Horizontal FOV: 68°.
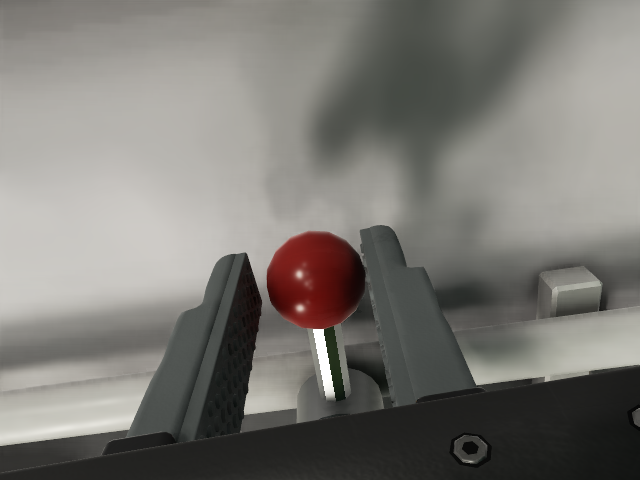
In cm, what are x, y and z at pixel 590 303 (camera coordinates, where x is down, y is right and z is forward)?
(2.6, 10.9, 19.0)

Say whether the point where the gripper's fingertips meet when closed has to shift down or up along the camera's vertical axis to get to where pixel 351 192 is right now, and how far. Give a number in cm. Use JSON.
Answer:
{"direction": "up", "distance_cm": 2.7}

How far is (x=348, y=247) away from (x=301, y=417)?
65 millimetres

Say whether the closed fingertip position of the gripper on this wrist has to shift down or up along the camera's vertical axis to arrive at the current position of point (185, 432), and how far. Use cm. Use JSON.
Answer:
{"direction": "down", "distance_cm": 2.6}

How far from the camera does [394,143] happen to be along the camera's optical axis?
0.573 ft

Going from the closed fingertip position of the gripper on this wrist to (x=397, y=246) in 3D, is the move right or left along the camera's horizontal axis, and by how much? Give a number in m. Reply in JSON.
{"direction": "right", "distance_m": 0.025}

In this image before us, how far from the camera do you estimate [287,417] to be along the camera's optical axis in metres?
0.234

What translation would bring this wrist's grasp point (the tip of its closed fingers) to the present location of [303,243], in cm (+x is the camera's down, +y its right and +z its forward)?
(-0.8, -0.1, -2.0)

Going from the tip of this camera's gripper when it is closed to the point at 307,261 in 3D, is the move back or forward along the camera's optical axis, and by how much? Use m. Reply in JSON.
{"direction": "back", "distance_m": 0.024}

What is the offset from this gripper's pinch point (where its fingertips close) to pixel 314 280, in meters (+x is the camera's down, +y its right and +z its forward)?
(0.002, 0.002, -0.025)

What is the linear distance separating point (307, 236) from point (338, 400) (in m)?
0.059

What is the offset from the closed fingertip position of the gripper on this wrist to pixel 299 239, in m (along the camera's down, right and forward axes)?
(-0.009, -0.002, -0.018)

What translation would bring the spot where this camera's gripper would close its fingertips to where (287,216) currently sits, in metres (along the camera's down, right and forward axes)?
(-0.018, -0.009, 0.034)

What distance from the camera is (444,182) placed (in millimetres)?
182

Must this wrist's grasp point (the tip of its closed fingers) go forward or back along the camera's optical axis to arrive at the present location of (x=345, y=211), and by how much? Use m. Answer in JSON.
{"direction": "forward", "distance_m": 0.034}

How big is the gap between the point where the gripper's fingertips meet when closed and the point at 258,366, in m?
0.056

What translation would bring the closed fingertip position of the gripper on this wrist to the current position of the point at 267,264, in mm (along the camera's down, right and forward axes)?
(1, -18, 43)

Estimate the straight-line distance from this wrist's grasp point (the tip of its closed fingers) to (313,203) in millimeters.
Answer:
39

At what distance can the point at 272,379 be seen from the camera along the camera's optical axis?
0.181m
